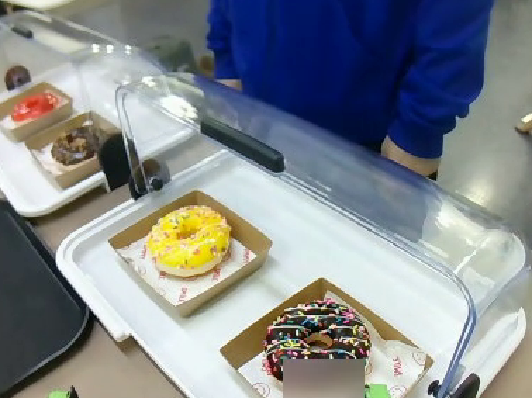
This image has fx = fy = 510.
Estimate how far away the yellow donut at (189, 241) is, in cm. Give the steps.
Real size ≈ 8.8 cm
Edges: (153, 257), (227, 225)
Size in pixels = √((227 - 153)² + (257 - 225)²) = 81 px
Distance = focal length × real size / size in pixels = 510 × 8.8 / 81 = 55.4 cm
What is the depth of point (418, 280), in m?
0.517
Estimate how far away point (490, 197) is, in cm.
187.5
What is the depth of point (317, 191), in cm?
34.9
